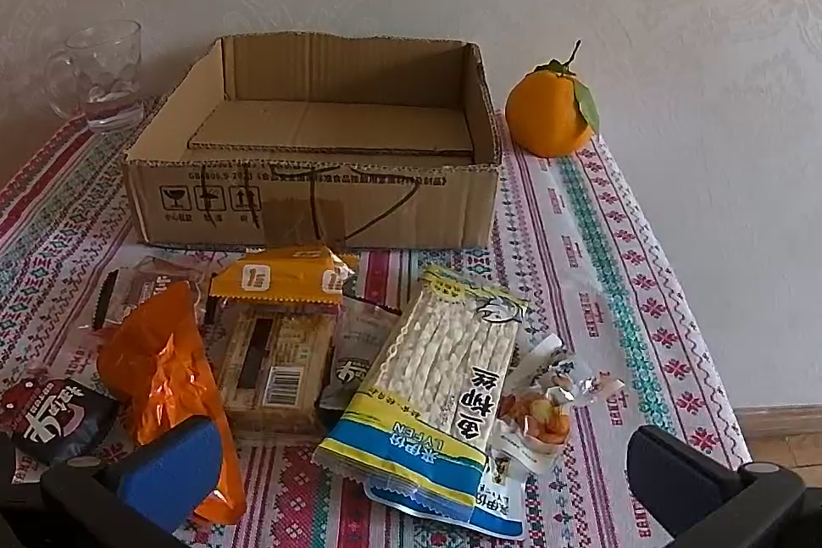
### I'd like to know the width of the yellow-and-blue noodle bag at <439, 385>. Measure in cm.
6.4 cm.

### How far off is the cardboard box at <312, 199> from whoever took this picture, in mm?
391 mm.

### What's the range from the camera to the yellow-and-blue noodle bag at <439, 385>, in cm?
30.1 cm.

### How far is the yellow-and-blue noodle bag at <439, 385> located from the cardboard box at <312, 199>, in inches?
6.2 in.

